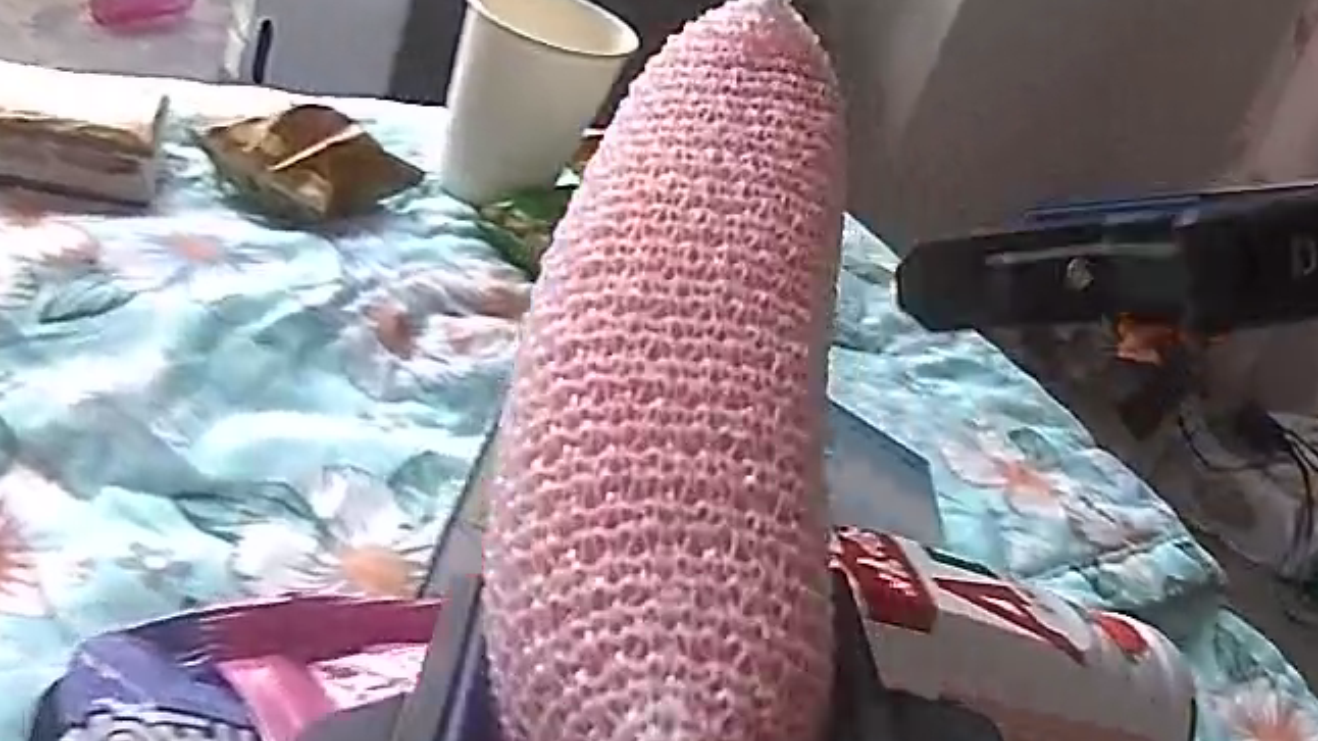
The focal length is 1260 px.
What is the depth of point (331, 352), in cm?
39.4
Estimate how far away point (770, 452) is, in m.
0.112
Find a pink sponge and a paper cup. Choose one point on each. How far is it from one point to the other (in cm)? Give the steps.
Pink sponge: at (662, 448), depth ≈ 11.0 cm
Paper cup: at (537, 60), depth ≈ 48.7 cm
Difference across the image ≈ 11.8 cm
Depth difference = 48.7 - 11.0 = 37.7 cm
Straight-line distance = √(difference across the image² + depth difference²) = √(11.8² + 37.7²) = 39.5 cm
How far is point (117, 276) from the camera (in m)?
0.380
